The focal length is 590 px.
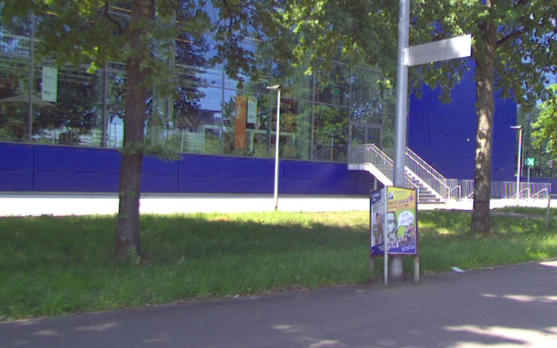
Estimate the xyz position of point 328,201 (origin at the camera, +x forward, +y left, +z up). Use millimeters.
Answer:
(25746, -2247, -1177)

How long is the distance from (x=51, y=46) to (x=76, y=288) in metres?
7.45

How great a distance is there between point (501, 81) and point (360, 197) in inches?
553

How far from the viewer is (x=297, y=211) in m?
19.0

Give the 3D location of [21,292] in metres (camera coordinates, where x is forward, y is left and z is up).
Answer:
(6.00, 2.50, -1.12)

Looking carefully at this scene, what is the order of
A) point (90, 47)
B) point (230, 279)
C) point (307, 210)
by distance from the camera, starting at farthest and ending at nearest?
point (307, 210) → point (90, 47) → point (230, 279)

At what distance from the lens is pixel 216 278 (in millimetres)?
6890

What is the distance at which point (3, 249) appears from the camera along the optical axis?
10054mm

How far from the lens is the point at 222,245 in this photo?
1142 centimetres

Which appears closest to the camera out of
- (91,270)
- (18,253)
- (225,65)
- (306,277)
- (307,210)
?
(306,277)

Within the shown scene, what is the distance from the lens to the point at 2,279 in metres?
7.14

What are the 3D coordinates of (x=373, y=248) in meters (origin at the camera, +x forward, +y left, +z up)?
(8.04, -1.33, -0.99)

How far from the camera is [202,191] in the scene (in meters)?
26.3

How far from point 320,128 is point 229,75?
2949cm

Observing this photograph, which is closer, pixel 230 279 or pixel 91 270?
pixel 230 279

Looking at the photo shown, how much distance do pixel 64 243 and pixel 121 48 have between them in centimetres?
401

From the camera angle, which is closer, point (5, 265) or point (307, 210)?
point (5, 265)

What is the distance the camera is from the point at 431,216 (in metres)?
20.7

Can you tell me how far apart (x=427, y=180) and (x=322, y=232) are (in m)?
17.2

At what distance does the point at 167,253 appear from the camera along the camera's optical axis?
10.1m

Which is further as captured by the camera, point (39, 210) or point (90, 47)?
point (39, 210)

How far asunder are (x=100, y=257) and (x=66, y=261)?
1.55 ft

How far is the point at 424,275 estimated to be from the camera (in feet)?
26.9
